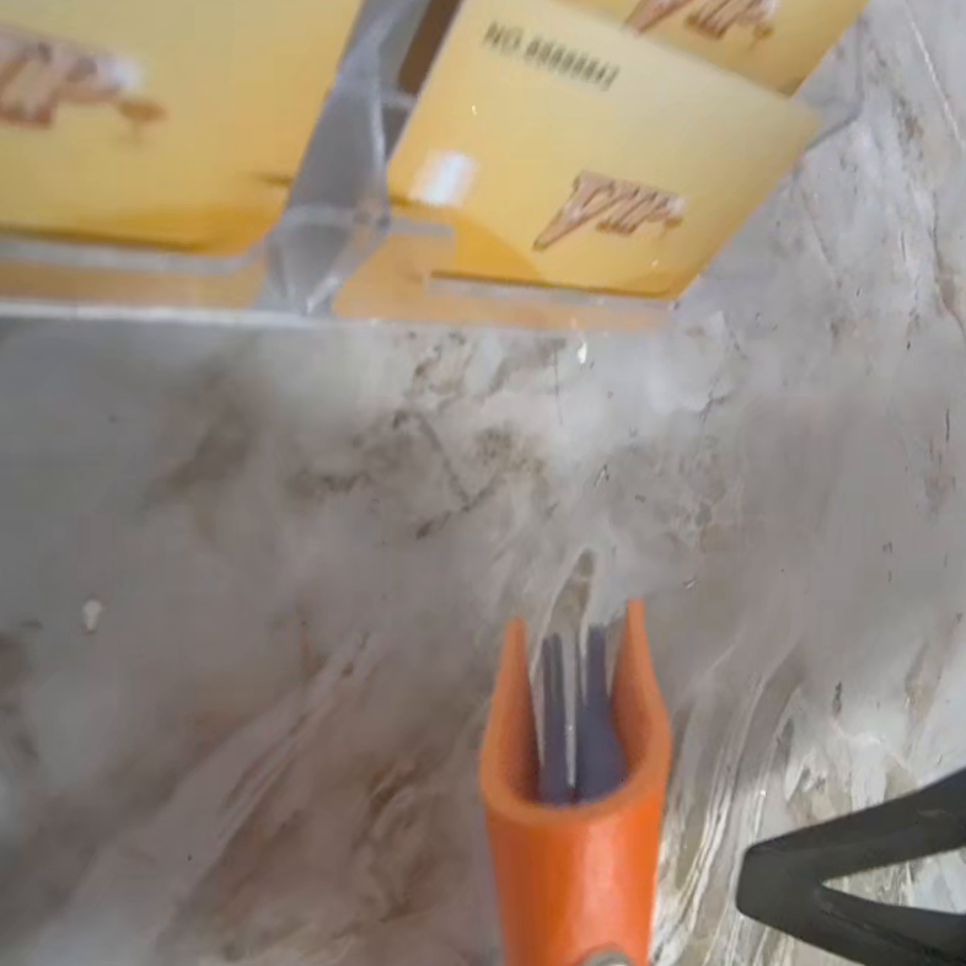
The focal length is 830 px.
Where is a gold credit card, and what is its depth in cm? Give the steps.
Pixel: (592, 156)
Opposite edges: (540, 283), (647, 40)
Size in the image = √((647 - 540)² + (283 - 40)²) = 266 px
Real size ≈ 4.3 cm
Depth = focal length × real size / size in the image = 830 × 4.3 / 266 = 13.4 cm
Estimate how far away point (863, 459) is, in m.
0.277
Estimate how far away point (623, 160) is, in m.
0.140
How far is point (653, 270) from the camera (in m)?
0.174
